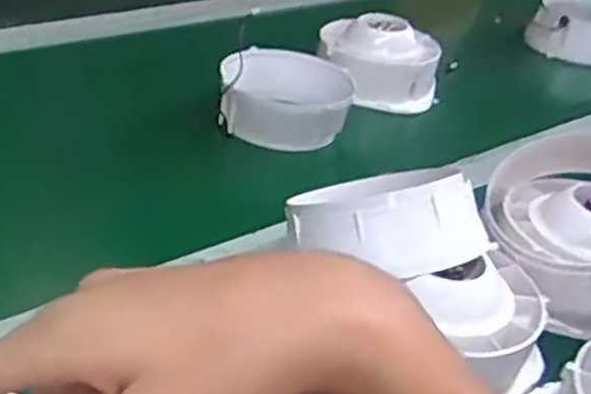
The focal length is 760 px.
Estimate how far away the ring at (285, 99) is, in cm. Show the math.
Edge pixels: (219, 99), (352, 99)
True size: about 12.7 cm
Size in the image = 352 - 219 = 133 px
Distance = focal length * true size / size in the image = 760 * 12.7 / 133 = 72.6 cm
